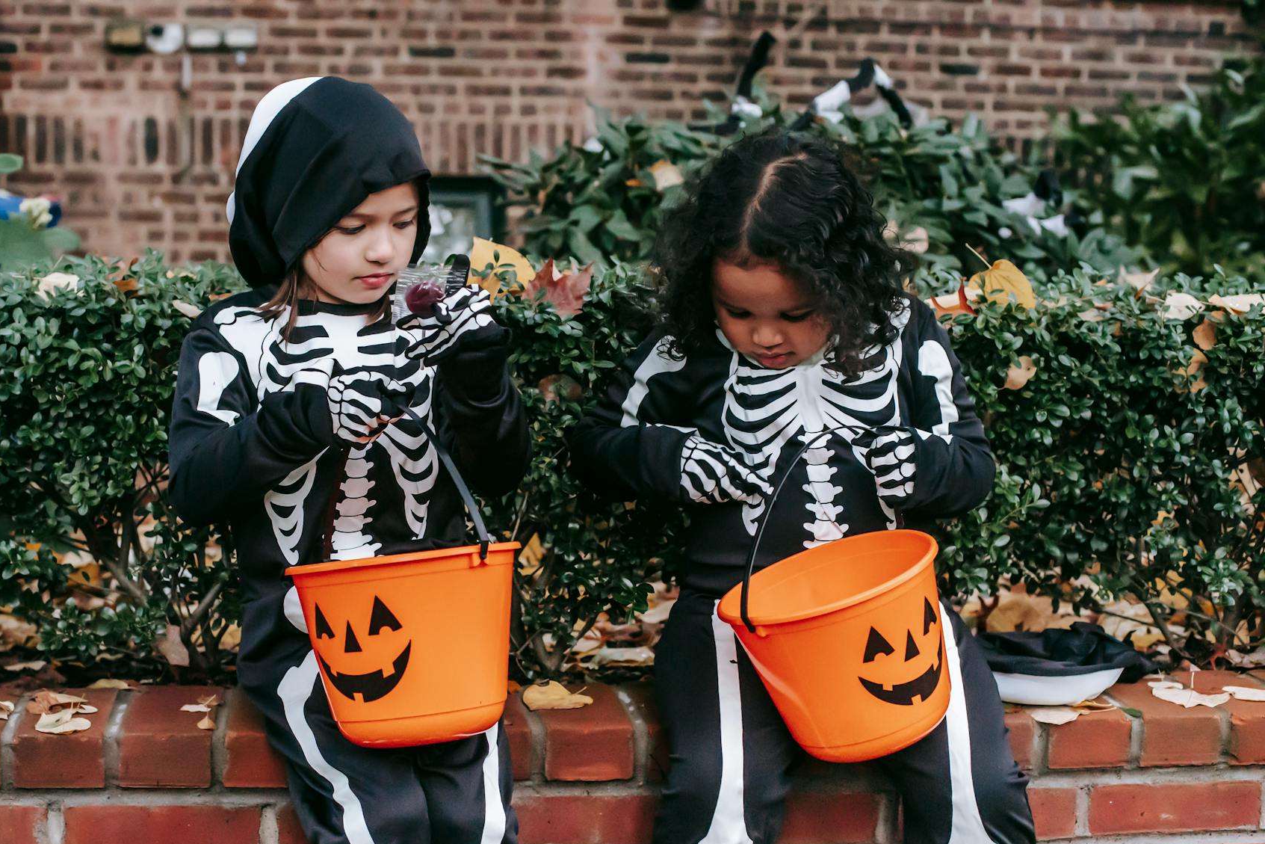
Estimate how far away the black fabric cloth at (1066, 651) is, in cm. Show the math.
Opposite edges: (980, 646), (1151, 659)
Real span ≈ 34.1 cm
Apparent span = √((1151 - 980)² + (659 - 646)²) = 171 px
Focal length ≈ 1260 px
Distance = focal length · real span / apparent span = 1260 · 34.1 / 171 = 251.3 cm
